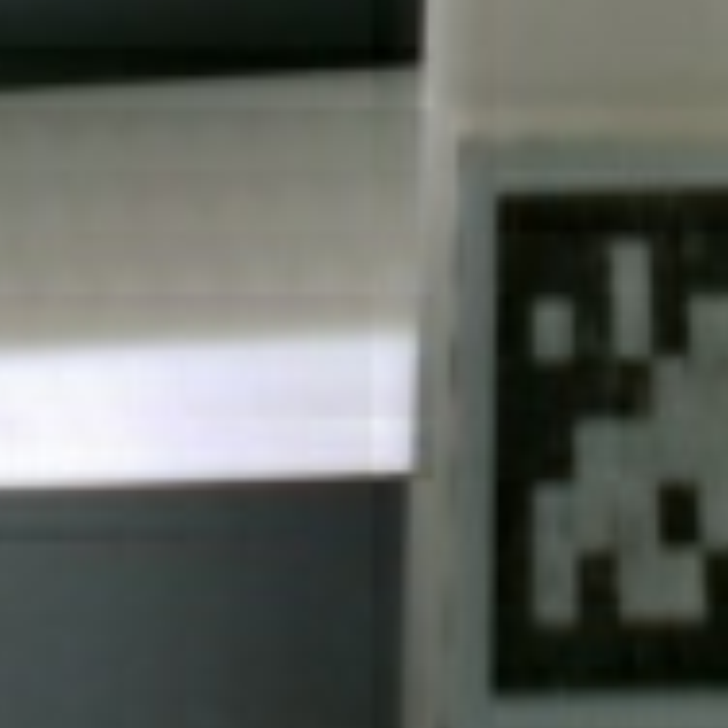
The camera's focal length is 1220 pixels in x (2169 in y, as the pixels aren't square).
Query: Estimate the camera's range to point [700, 27]. Give it in cm. Format: JSON
Result: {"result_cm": 8}
Query: Point [112, 212] is further than point [499, 220] by how much in cm? Format: JSON
Result: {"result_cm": 12}
Query: depth from camera for point [584, 220]
Give it in cm. Format: JSON
Result: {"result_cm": 8}
